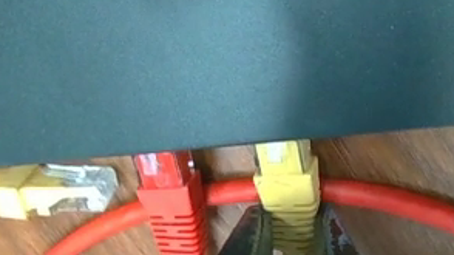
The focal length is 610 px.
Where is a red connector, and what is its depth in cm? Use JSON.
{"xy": [170, 193], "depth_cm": 14.2}
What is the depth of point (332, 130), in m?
0.115
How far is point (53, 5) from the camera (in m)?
0.117
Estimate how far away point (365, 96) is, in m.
0.112
